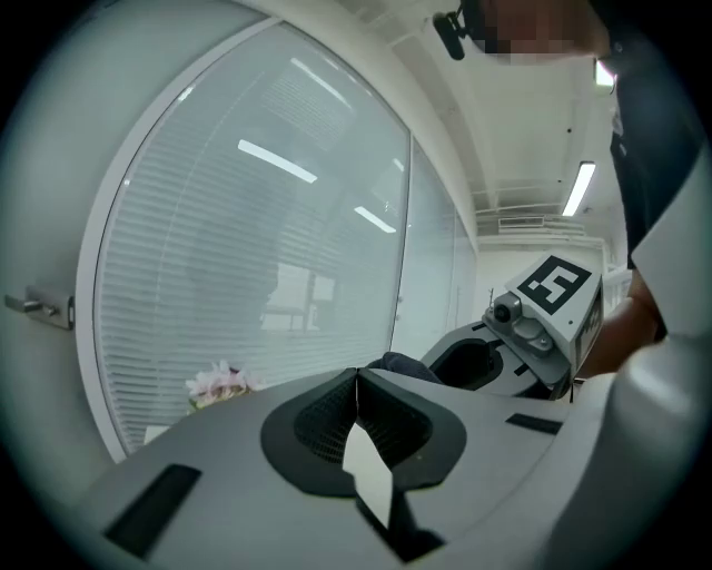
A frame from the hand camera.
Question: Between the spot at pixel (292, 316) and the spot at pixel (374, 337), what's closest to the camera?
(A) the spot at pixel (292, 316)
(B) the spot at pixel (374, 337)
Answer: A

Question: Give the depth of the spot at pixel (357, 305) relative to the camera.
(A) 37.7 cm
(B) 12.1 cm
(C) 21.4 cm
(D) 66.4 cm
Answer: D

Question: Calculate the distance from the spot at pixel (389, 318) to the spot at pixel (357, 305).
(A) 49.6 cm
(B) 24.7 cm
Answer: B

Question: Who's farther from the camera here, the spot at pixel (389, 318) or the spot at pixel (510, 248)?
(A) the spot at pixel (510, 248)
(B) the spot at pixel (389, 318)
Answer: A

